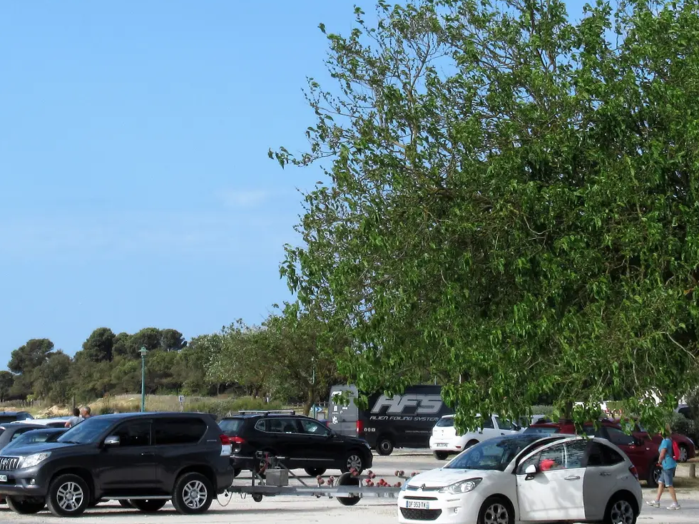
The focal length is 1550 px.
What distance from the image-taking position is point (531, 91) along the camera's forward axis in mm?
20092

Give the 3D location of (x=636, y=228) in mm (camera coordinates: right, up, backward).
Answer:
(3437, 400, -18371)

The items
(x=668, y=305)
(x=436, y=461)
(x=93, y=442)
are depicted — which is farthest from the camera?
(x=436, y=461)

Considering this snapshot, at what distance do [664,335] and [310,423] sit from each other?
23.0 m

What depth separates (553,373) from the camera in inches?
735

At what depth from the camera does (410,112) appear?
20.8m

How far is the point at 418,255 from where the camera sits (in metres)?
20.2

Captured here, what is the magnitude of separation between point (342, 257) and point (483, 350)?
2.99 meters

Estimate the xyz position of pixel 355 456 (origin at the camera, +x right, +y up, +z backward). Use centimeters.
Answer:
(17, -509, -4063)

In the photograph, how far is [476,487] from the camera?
2315 cm

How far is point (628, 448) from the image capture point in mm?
36243

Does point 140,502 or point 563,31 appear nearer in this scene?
point 563,31

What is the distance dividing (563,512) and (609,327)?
19.8 feet

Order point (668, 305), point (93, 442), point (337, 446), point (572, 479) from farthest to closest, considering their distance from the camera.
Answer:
point (337, 446), point (93, 442), point (572, 479), point (668, 305)

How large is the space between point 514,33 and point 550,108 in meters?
1.40

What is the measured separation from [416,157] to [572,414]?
4.14 m

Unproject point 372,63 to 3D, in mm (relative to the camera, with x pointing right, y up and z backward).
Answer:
(321, 2748, -21363)

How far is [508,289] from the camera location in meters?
20.2

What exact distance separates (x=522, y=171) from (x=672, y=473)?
43.9 ft

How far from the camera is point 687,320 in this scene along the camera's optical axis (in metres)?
18.2

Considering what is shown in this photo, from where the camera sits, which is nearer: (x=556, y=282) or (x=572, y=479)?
(x=556, y=282)

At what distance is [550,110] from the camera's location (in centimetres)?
1988
